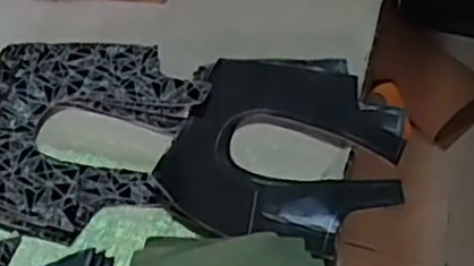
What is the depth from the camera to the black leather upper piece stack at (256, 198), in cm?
64.5
